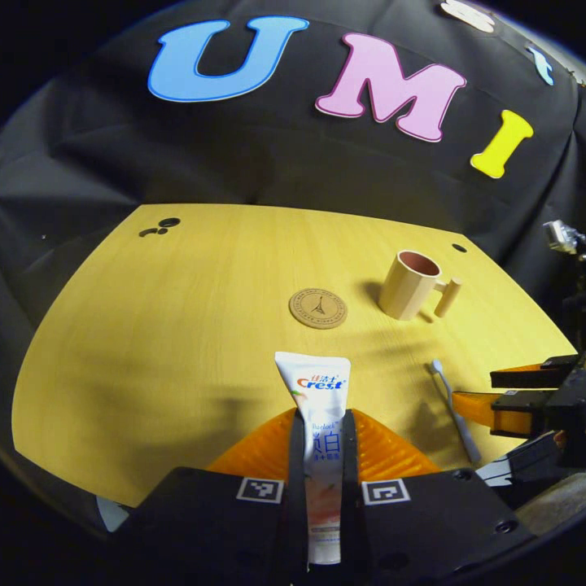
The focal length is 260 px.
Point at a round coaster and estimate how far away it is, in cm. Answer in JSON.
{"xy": [315, 303], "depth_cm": 41.3}
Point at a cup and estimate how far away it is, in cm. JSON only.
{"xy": [409, 283], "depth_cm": 38.5}
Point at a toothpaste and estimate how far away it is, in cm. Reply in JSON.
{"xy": [315, 375], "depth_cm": 13.3}
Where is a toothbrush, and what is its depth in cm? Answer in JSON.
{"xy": [438, 369], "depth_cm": 34.3}
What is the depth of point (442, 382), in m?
0.340
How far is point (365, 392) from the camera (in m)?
0.304
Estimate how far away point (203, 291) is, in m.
0.371
